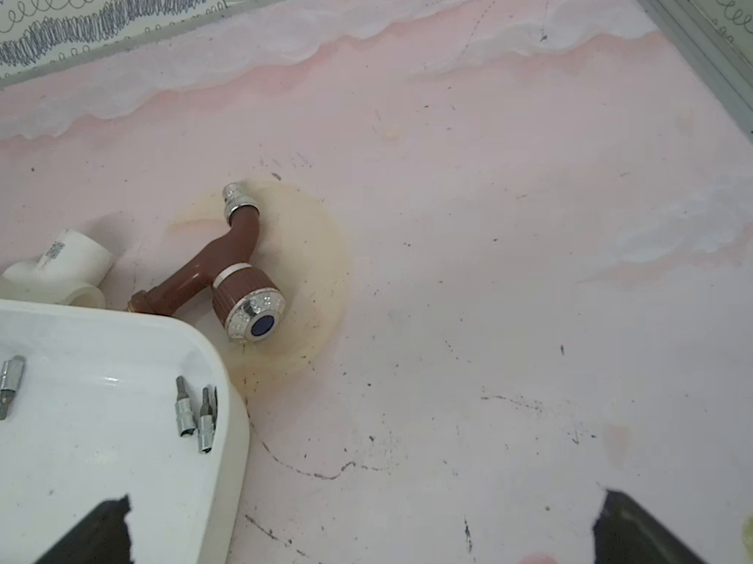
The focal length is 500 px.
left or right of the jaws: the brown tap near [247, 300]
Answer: Left
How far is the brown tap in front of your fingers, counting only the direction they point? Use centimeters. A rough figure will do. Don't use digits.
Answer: Seventeen centimetres
